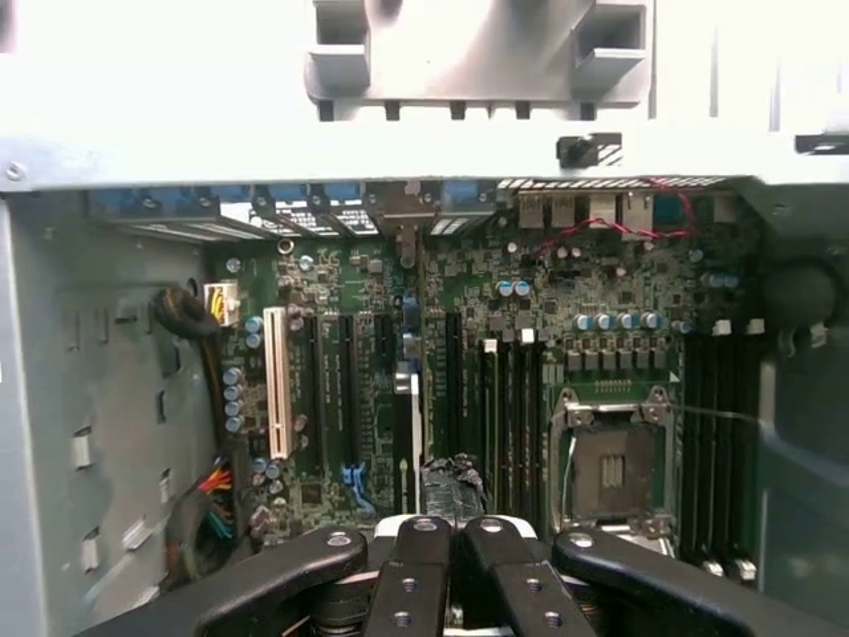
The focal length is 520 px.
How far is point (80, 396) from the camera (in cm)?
18.7
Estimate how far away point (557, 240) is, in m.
0.301
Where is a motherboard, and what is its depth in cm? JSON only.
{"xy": [491, 368], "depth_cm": 28.9}
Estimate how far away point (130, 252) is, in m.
0.222
